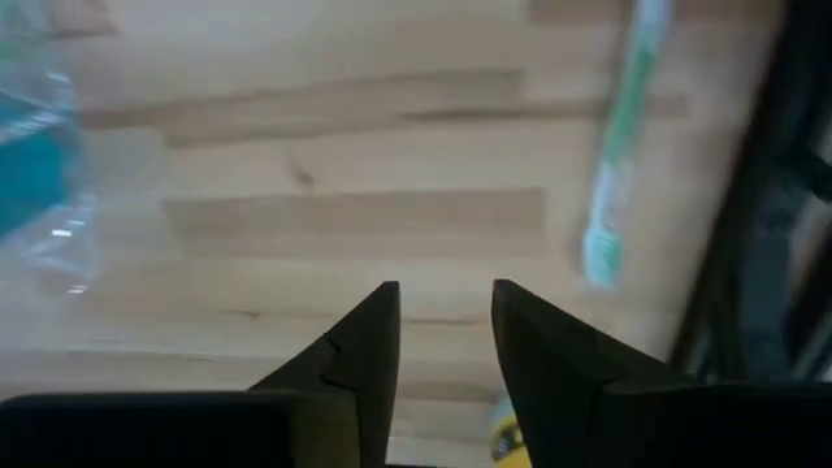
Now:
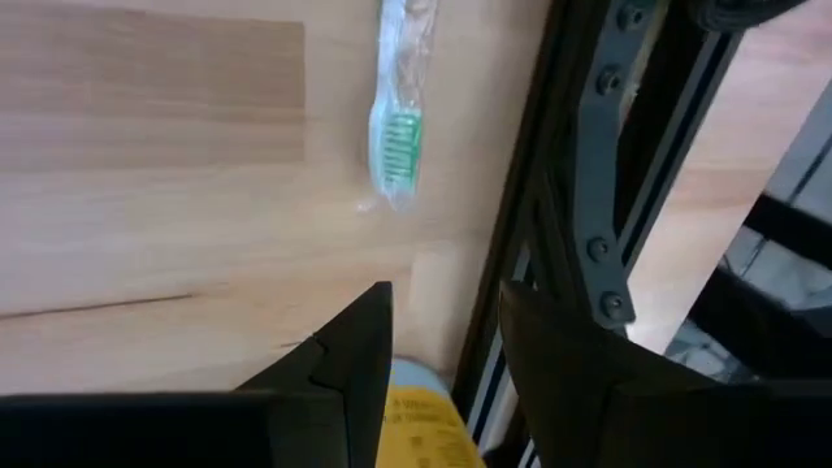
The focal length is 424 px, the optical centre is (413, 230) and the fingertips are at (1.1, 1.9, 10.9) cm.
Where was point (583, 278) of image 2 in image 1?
[745, 365]
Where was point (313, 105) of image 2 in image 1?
[548, 230]
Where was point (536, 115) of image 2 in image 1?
[718, 234]
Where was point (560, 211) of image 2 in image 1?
[730, 309]
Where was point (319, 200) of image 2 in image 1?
[548, 280]
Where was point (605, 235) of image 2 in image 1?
[769, 333]
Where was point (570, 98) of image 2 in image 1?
[741, 231]
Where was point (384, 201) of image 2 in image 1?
[592, 285]
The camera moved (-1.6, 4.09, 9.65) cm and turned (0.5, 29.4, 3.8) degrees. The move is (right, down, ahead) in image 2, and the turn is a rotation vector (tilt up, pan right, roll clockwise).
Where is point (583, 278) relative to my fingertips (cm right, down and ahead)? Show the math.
Same point in image 1: (745, 365)
Lens distortion: small
Corrected for the turn = (745, 365) rotated by (-0.5, -29.4, -3.8) degrees = (484, 329)
Disparity in x = 484 - 583 = -99 px
Pixels from centre = 484 - 413 = 71 px
Depth = (focal length × move right - pixels from centre × move ahead) / disparity = (424 × (-1.6) - 71 × 9.65) / (-99) = (-678.4 - 685.15) / (-99) = -1363.55 / (-99) = 13.8 cm
Right of the camera = (x - centre x) × depth / focal length = (583 - 413) × 13.8 / 424 = 5.5 cm
Down from the camera = (y - centre y) × depth / focal length = (278 - 230) × 13.8 / 424 = 1.6 cm
From the fingertips = (right, down, depth) - fingertips = (5.5, 1.6, 13.8) - (1.1, 1.9, 10.9) = (4.4, -0.3, 2.9) cm
Is that point where the fingertips would close? no
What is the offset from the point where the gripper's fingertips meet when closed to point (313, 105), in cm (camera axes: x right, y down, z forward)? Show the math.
Same point in image 1: (548, 230)
Lens distortion: small
Corrected for the turn = (548, 230) rotated by (-0.5, -29.4, -3.8) degrees = (325, 232)
Disparity in y = 232 - 105 = 127 px
Pixels from centre = 232 - 230 = 2 px
Depth = (focal length × move down - pixels from centre × move ahead) / disparity = (424 × 4.09 - 2 × 9.65) / 127 = (1734.16 - 19.3) / 127 = 1714.86 / 127 = 13.5 cm
Right of the camera = (x - centre x) × depth / focal length = (313 - 413) × 13.5 / 424 = -3.2 cm
Down from the camera = (y - centre y) × depth / focal length = (105 - 230) × 13.5 / 424 = -4.0 cm
From the fingertips = (right, down, depth) - fingertips = (-3.2, -4.0, 13.5) - (1.1, 1.9, 10.9) = (-4.3, -5.9, 2.6) cm
Is that point where the fingertips would close? no
